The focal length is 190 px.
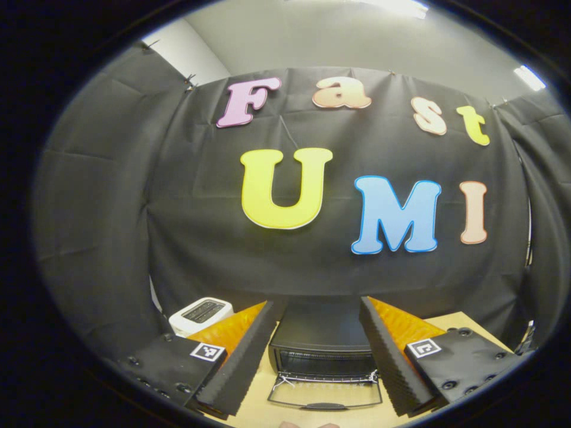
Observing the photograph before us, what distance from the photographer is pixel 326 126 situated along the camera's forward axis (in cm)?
67.0

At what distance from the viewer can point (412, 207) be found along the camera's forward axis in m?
0.600

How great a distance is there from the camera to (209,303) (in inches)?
22.18

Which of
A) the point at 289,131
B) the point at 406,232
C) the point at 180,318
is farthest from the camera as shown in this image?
the point at 289,131

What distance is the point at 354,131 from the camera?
64.5cm

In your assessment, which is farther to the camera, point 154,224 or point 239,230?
point 154,224

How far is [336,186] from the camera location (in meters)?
0.659

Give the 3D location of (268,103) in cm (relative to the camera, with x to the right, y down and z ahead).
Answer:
(-9.7, -57.2, 73.0)

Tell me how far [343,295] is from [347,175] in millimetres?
510

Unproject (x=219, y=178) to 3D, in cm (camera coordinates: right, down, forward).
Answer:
(-27.8, -17.0, 75.2)

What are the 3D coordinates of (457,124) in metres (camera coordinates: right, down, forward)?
(0.787, -0.506, 0.519)

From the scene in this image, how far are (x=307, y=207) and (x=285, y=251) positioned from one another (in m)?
0.200

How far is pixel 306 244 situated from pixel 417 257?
440 mm

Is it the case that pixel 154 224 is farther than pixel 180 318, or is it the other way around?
pixel 154 224

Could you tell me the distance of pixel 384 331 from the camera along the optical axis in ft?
0.264

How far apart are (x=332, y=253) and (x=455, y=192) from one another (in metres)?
0.604

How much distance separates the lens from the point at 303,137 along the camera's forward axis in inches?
27.31

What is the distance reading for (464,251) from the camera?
52.9cm

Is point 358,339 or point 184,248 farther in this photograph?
point 184,248

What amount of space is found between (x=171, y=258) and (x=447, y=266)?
4.118 ft

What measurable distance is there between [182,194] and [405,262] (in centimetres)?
99.2

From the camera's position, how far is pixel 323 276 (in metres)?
0.650

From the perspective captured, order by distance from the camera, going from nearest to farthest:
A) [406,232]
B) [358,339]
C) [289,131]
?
[358,339] < [406,232] < [289,131]
